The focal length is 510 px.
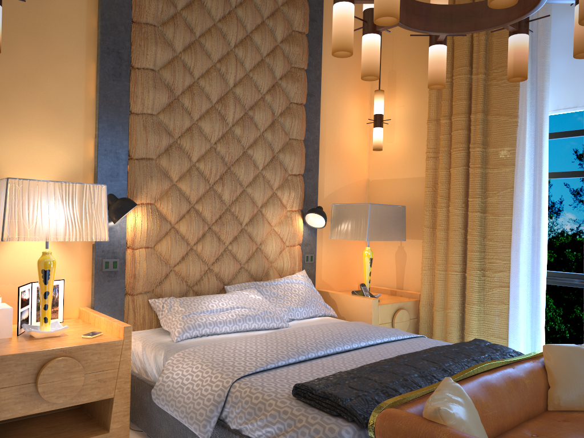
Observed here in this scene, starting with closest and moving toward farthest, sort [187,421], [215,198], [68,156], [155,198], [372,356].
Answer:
[187,421]
[372,356]
[68,156]
[155,198]
[215,198]

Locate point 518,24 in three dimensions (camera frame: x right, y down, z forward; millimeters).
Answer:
(1033, -934, 2305)

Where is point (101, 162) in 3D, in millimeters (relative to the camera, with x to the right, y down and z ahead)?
(-1187, -419, 3146)

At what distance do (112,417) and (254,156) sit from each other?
2095mm

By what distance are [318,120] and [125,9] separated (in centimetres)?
178

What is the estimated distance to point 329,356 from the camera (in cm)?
272

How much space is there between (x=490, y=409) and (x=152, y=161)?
245 centimetres

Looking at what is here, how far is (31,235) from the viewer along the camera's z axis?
241 cm

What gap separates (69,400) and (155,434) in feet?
1.75

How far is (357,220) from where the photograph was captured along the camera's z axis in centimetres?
404

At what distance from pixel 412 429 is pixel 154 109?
2573mm

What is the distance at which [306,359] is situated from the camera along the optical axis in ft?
8.61

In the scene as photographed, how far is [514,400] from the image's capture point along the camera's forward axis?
2242 millimetres

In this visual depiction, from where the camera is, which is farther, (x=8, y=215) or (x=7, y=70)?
(x=7, y=70)

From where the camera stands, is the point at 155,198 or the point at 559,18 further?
the point at 559,18

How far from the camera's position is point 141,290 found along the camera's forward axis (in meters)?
3.31

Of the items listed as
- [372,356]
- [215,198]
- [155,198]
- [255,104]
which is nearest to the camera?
[372,356]

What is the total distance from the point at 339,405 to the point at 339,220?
2394 millimetres

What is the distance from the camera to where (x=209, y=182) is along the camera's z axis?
364 centimetres

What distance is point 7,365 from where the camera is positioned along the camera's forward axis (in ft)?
7.42

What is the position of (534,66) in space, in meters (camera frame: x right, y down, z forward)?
(1.72, -1.16, 3.59)

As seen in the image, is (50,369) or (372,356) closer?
(50,369)

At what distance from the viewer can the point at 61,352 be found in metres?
2.41
